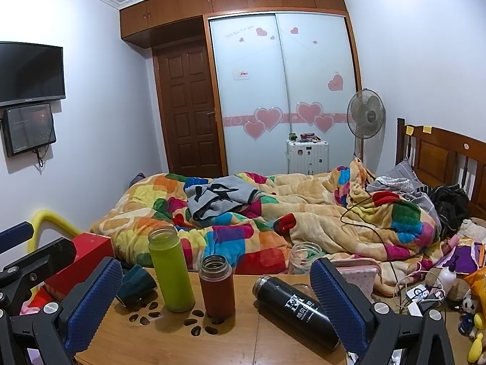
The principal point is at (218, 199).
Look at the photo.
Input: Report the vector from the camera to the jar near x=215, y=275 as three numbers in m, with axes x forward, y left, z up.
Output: (0.357, -0.003, -0.129)
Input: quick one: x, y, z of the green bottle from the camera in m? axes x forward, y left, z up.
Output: (0.372, 0.080, -0.100)
